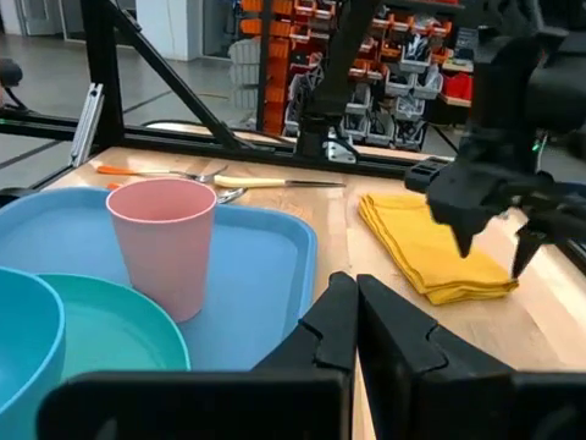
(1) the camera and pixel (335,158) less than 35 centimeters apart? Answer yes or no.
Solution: No.
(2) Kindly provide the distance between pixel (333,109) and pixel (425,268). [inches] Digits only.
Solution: 13.7
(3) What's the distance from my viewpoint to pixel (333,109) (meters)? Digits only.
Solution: 0.677
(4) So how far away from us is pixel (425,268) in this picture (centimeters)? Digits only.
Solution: 44.4
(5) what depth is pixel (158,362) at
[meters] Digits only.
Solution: 0.299
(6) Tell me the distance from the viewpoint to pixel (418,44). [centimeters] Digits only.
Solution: 208.6
